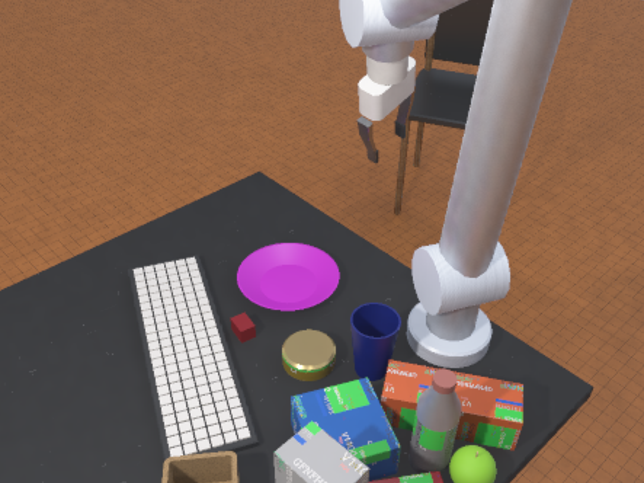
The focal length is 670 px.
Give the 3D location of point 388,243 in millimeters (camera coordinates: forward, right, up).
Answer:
(2563, 257, -9)

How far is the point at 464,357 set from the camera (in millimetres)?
1046

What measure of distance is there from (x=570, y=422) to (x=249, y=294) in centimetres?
122.1

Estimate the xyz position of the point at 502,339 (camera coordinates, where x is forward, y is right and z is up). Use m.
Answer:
(1.115, 0.305, -0.166)

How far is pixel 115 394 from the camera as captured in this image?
1018 mm

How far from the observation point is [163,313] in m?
1.132

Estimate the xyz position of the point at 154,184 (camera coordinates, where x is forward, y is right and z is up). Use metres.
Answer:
(2.858, -0.707, 0.242)

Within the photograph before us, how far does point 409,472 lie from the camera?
91.7 centimetres

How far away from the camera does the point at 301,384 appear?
40.79 inches

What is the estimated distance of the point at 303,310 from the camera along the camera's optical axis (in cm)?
116.4

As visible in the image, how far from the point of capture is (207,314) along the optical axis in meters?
1.130

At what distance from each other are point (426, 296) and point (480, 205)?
0.651 feet

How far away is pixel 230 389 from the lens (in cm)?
100.7

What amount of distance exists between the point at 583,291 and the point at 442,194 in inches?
29.08

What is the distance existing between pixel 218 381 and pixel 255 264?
0.280m

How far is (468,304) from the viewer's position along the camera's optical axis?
3.286ft
